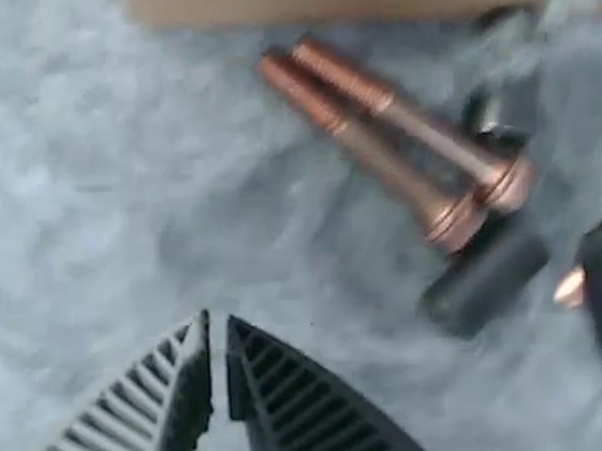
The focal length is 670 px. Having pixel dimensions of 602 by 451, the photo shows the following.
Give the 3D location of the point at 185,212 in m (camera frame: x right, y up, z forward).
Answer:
(-0.032, 0.004, 0.186)

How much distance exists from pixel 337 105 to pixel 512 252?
6.1cm

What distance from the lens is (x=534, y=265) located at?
0.594ft

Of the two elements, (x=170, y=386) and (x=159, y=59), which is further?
(x=159, y=59)

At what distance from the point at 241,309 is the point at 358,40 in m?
0.083

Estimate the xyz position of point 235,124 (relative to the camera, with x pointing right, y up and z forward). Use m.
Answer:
(-0.018, 0.028, 0.189)

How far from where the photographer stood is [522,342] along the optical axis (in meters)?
0.180

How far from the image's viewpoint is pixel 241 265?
0.185 meters

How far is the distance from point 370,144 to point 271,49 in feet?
0.127

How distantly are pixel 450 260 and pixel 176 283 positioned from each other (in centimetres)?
7.7

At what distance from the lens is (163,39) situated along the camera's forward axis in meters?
0.189

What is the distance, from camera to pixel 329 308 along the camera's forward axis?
0.604 feet

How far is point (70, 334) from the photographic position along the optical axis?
18.0cm

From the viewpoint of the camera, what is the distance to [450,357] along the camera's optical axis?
18.1 centimetres

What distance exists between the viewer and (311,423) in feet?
0.324

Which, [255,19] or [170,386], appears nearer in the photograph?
[170,386]

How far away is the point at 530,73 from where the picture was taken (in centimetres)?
18.7

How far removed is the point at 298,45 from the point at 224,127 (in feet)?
0.100

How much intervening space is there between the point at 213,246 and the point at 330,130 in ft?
0.149

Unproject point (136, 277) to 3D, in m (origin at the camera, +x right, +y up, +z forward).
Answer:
(-0.045, -0.014, 0.183)

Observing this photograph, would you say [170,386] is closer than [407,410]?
Yes
